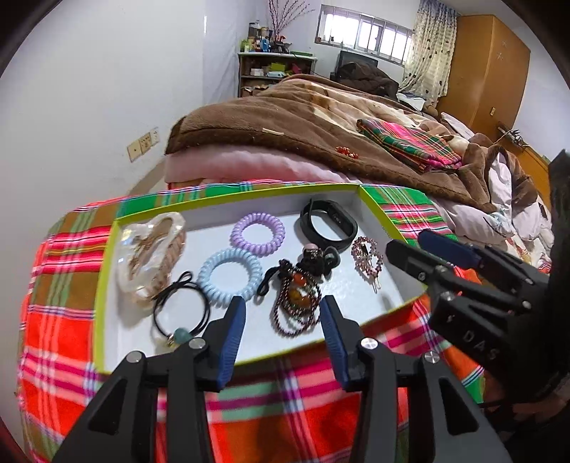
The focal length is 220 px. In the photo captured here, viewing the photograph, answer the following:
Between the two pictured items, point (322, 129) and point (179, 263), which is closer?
point (179, 263)

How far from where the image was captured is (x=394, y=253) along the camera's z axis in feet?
0.451

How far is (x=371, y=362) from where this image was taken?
67 millimetres

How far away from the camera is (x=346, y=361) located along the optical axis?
0.234ft

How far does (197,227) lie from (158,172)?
1.138 m

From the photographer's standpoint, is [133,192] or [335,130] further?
[133,192]

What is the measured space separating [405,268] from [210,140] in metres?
0.375

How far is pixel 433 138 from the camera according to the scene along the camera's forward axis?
2.152ft

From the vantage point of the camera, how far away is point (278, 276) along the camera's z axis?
0.181 metres

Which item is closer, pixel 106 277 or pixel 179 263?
pixel 106 277

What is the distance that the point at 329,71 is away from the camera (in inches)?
69.72

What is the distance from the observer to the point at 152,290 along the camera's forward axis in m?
0.149

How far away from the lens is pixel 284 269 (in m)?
0.180

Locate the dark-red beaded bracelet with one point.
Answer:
(296, 303)

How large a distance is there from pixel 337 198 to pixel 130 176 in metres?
1.057

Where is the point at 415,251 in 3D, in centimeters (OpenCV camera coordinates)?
(8.6, 0.4, 12.2)

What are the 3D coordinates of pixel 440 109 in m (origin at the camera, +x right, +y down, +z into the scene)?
(1.751, -1.496, 1.579)

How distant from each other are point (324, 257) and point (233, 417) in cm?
15.0
